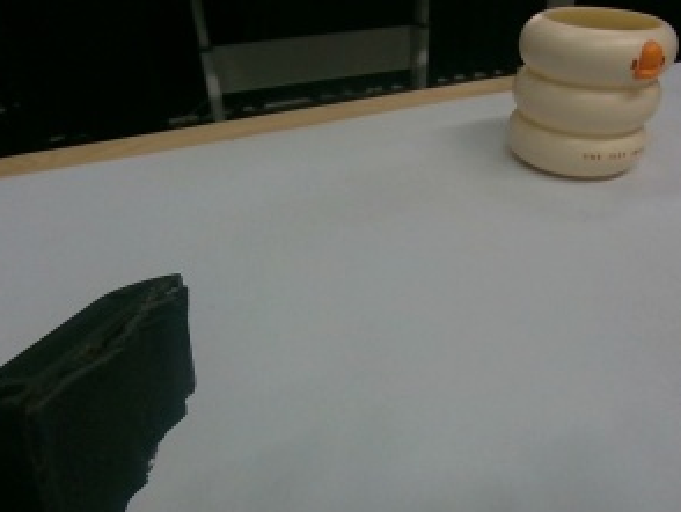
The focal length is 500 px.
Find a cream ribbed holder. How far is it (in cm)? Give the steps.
Position in the image: (598, 52)
Edge pixels: (516, 81), (658, 102)
Size in pixels = sqrt((658 - 516)^2 + (102 - 81)^2) = 144 px
True size: about 9.6 cm
Distance = focal length * true size / size in pixels = 500 * 9.6 / 144 = 33.3 cm
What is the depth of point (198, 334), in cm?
23.8
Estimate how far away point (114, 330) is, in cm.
6.8
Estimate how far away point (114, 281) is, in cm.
26.8
